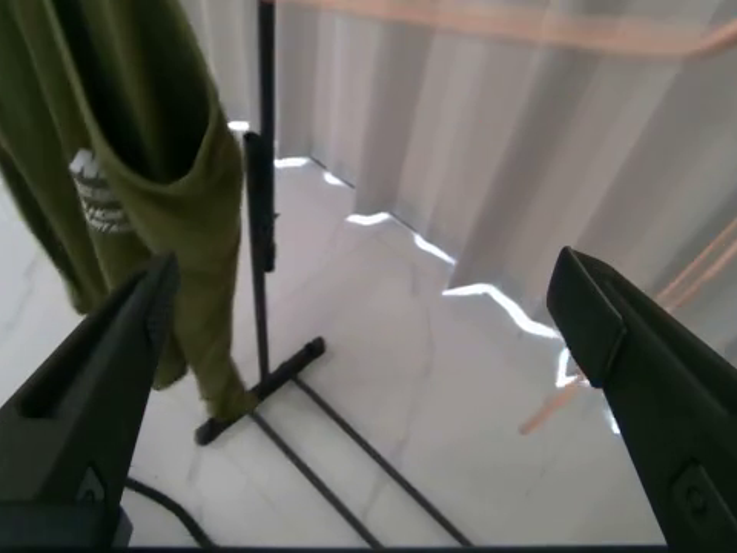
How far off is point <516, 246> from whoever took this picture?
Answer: The range from the camera to point <516, 246> is 4.4 feet.
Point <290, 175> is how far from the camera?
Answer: Point <290, 175> is at a depth of 5.6 feet.
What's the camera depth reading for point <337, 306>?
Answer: Seen from the camera, point <337, 306> lies at a depth of 4.6 feet.
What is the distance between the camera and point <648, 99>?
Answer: Point <648, 99> has a depth from the camera of 3.1 feet.
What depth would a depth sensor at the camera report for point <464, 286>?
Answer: Along the camera's viewing axis, point <464, 286> is 4.8 feet out.
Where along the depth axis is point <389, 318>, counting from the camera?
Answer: Along the camera's viewing axis, point <389, 318> is 4.5 feet out.
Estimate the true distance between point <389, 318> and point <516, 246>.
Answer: From point <389, 318> to point <516, 246> it is 1.3 feet.
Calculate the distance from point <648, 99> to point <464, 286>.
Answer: Going straight from point <648, 99> to point <464, 286> covers 2.2 feet.
